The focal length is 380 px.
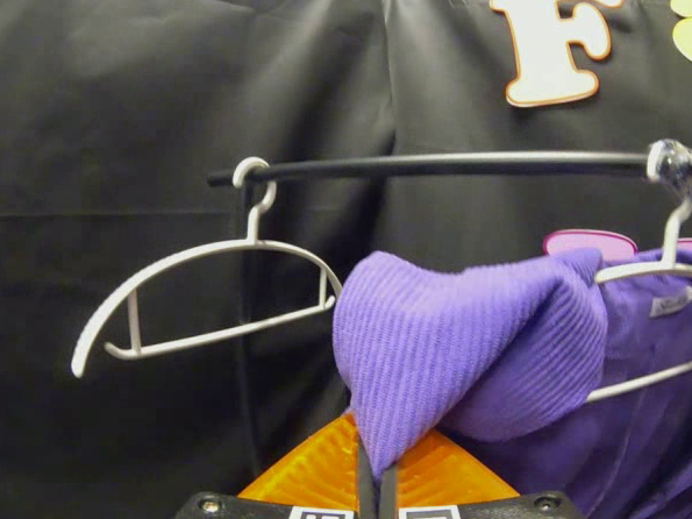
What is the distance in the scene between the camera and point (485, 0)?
0.59m

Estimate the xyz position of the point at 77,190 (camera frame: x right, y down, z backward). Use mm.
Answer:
(-311, -82, -339)

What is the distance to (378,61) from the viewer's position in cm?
71.5

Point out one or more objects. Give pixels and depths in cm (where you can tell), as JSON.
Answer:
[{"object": "empty white hanger", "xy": [193, 297]}, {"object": "black upright post", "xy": [244, 314], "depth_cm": 37.0}, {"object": "purple ribbed garment", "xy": [471, 341]}, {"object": "black rail", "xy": [520, 162], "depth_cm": 21.9}]

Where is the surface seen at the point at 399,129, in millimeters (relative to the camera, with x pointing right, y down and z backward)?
(107, -301, -714)

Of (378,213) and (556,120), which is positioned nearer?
(556,120)

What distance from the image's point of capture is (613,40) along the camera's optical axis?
0.41m

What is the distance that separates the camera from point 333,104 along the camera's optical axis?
62.0 centimetres

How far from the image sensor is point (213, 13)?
1.456 feet

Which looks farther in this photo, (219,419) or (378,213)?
(378,213)

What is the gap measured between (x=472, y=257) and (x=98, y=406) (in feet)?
2.15

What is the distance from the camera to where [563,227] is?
0.52 meters

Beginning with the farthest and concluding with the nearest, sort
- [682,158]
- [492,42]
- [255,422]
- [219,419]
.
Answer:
[492,42]
[219,419]
[255,422]
[682,158]

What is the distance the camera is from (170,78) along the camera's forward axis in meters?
0.41

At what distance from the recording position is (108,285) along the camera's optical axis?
1.232ft

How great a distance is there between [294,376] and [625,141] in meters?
0.70

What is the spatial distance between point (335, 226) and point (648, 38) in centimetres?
69.3

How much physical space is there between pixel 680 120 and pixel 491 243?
417 millimetres
